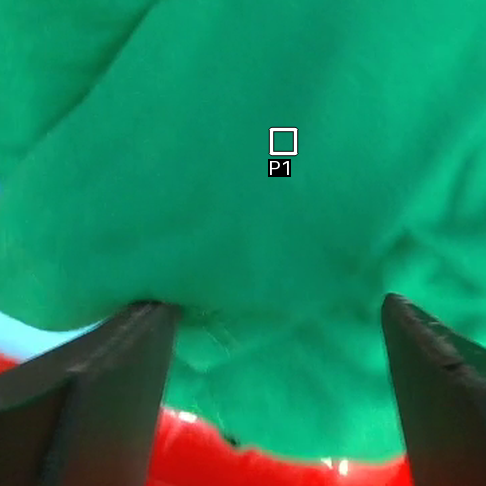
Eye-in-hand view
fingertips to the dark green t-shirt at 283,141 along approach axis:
15 mm
